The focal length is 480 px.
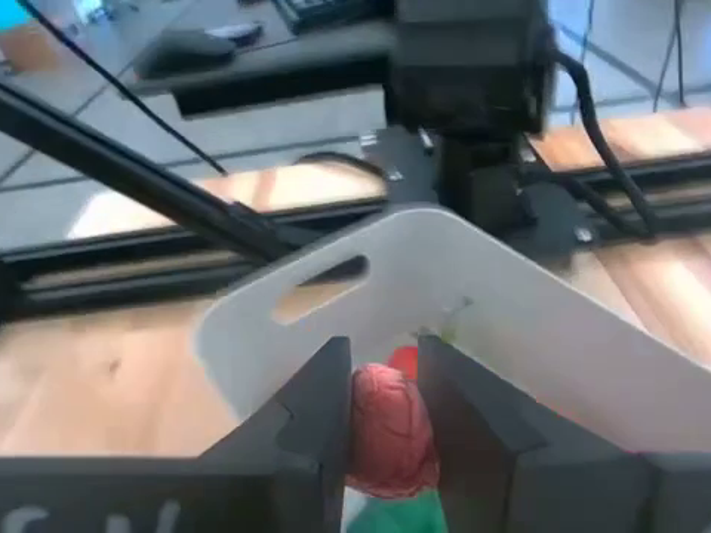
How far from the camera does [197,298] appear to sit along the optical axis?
344 mm

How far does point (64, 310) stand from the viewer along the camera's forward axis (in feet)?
1.15

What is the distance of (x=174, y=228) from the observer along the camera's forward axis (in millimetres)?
381

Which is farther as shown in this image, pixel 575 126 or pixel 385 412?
pixel 575 126

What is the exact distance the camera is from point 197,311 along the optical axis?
33.3 cm

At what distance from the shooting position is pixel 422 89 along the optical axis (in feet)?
0.87

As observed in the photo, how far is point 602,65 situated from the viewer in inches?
104.94

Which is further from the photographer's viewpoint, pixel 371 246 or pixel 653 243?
pixel 653 243

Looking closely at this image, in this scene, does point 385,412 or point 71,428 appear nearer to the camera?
point 385,412

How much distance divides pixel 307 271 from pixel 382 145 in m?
0.24

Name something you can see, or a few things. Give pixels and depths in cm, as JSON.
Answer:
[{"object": "tupperware", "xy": [495, 313], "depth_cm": 23.8}]

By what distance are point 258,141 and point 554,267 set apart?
6.981 feet

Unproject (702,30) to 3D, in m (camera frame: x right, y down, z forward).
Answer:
(2.109, -1.435, 2.966)

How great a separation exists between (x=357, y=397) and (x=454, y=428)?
21 mm

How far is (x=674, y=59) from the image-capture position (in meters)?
2.65

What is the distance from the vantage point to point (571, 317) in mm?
197

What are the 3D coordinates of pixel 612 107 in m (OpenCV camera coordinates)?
(1.202, -0.745, 2.276)

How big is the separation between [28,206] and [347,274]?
2560mm
